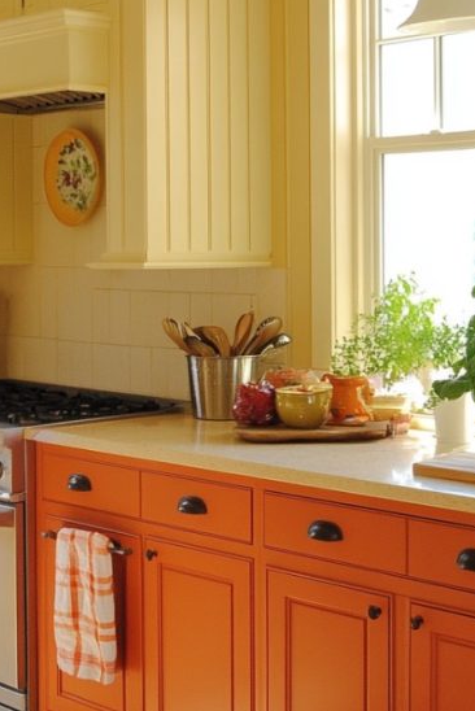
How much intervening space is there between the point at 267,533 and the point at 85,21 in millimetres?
1501

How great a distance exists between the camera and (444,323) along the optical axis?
130 inches

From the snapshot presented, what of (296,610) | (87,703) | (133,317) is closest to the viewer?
(296,610)

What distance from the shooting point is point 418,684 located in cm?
271

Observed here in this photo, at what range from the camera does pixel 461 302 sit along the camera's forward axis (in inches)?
139

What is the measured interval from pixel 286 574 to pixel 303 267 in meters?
1.11

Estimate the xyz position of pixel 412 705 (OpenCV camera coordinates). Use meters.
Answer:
(0.36, 0.72, 2.72)

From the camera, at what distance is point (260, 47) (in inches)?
149

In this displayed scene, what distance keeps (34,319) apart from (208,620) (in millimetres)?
1733

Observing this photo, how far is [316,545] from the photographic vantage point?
2.88 meters

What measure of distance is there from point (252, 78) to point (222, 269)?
573 mm

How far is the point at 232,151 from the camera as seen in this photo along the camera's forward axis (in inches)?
147

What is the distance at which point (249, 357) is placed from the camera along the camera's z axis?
3669mm

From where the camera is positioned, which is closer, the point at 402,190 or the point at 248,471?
the point at 248,471

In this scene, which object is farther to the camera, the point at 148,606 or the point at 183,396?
the point at 183,396

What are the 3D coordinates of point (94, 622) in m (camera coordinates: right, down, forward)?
(-0.36, 0.67, 3.31)

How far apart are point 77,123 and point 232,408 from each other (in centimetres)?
120

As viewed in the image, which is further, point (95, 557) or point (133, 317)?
point (133, 317)

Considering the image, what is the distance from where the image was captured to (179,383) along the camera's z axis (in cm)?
405

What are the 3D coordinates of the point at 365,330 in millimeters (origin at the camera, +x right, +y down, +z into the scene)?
(364, -73, 3719)

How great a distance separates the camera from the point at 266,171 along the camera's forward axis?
3830 mm

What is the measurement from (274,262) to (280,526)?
3.59 ft

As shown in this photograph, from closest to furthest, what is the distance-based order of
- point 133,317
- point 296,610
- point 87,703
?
1. point 296,610
2. point 87,703
3. point 133,317
